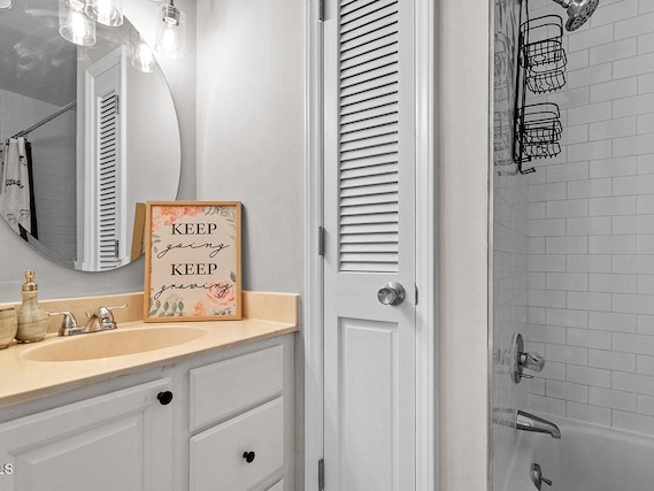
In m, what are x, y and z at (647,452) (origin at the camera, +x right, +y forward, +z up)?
(1.24, 1.61, -0.80)

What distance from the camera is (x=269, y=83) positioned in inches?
62.7

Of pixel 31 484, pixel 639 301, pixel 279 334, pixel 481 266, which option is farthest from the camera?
pixel 639 301

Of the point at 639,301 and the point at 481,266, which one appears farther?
the point at 639,301

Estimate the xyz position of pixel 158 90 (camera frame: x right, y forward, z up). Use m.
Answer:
(-0.66, 1.72, 0.61)

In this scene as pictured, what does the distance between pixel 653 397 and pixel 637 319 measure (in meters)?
0.31

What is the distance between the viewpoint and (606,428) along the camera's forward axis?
5.59 ft

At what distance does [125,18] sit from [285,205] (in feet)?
3.04

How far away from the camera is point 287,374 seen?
4.78 feet

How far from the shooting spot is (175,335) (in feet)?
4.83

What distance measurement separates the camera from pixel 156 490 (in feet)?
3.44

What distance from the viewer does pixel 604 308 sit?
5.73 feet

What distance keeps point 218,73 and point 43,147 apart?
0.71 m

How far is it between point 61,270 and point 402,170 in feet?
3.75

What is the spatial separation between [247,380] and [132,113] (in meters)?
1.08

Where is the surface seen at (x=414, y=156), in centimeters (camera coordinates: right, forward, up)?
(25, 122, 25)

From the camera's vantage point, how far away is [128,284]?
5.34ft

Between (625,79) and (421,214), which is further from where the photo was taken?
(625,79)

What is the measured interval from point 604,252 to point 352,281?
1142 millimetres

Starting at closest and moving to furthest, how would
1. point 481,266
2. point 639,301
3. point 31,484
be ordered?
point 31,484, point 481,266, point 639,301

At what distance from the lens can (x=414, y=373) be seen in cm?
122

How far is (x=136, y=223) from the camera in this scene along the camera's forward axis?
1.63m

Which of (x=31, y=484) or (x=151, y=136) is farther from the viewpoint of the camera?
(x=151, y=136)
